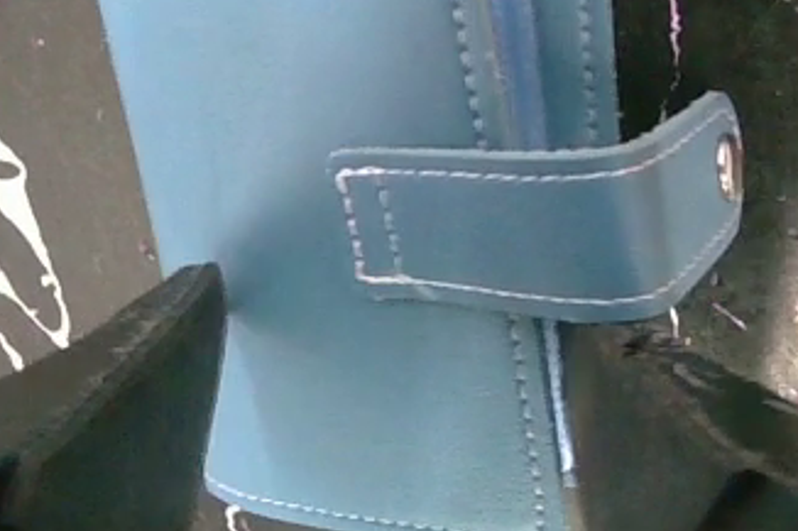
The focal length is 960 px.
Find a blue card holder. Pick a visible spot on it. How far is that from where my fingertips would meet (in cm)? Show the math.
Where the fingertips would meet: pixel (385, 292), depth: about 14.9 cm
Blue card holder: pixel (358, 25), depth: about 12.5 cm
Ahead = object depth - fingertip depth = 12.5 - 14.9 = -2.4 cm
Right of the fingertips: about -0.3 cm
Down from the fingertips: about -3.8 cm
Distance = sqrt(ahead^2 + right^2 + down^2) = sqrt((-2.4)^2 + (-0.3)^2 + (-3.8)^2) = 4.5 cm
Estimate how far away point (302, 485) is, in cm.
15.2
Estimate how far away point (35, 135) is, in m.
0.18
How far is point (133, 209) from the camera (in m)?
0.18
